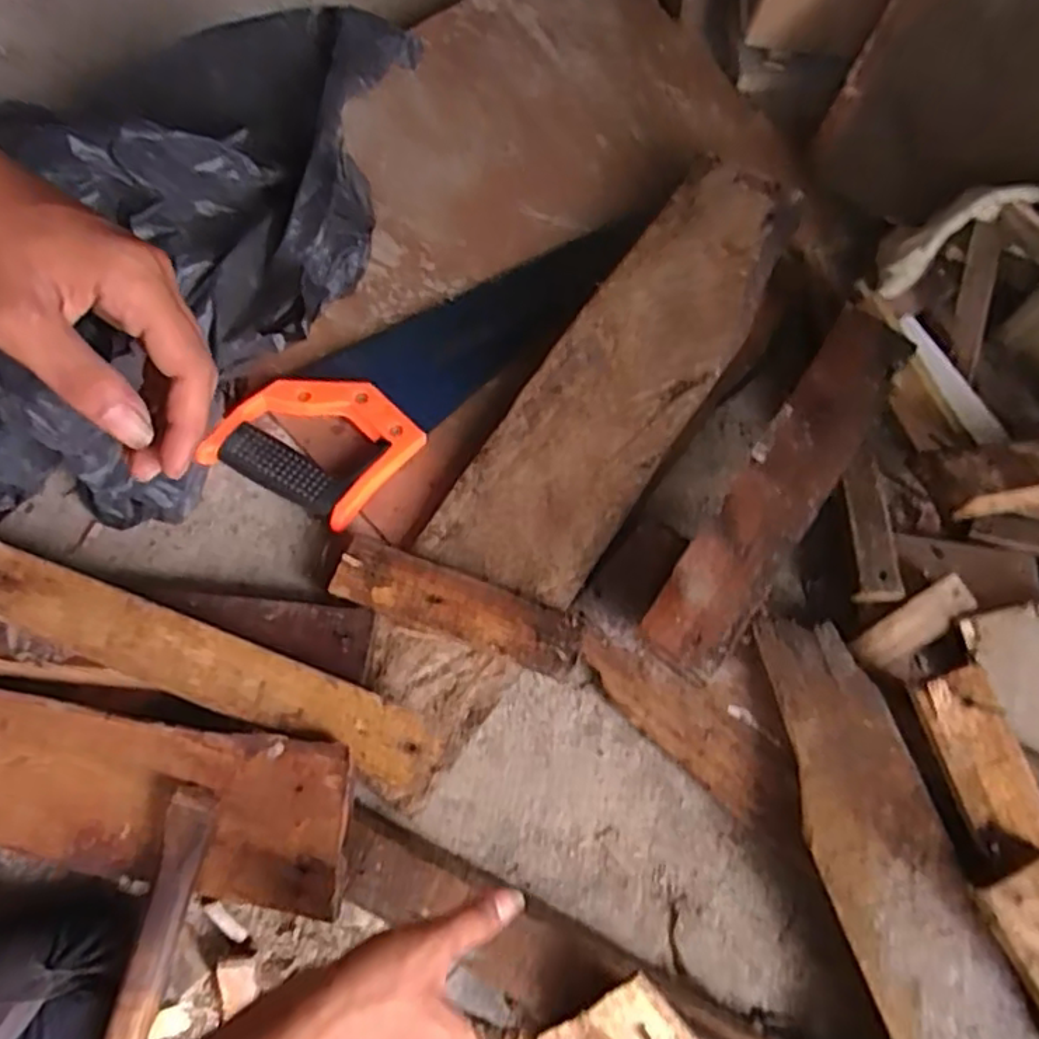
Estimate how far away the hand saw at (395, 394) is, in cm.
63.0
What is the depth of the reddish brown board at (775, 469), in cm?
56.1
